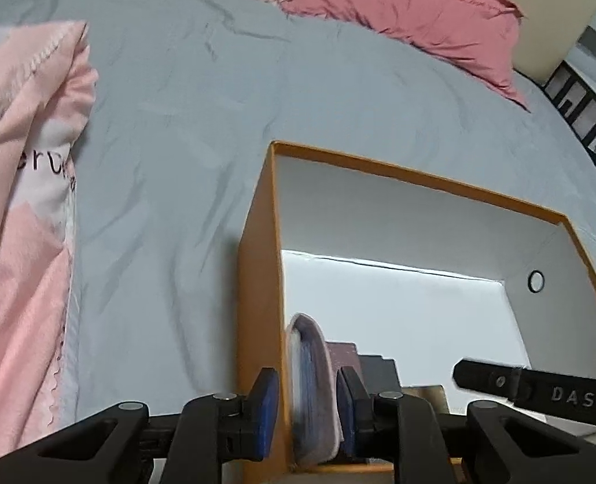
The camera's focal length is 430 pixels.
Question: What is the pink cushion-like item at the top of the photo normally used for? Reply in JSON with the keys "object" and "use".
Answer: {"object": "pillow", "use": "supporting the head while resting or sleeping"}

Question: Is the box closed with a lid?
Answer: No, it's open.

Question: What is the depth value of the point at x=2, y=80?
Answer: 8.7 inches

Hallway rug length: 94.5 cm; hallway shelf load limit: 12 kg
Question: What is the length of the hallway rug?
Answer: The hallway rug is 94.5 cm long.

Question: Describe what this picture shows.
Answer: A black robotic gripper is over an open box with an orange-brown outside and a pale inside, holding a few small items, on a bed with a grey sheet and pink bedding.

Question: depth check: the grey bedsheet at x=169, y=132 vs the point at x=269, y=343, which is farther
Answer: The grey bedsheet at x=169, y=132

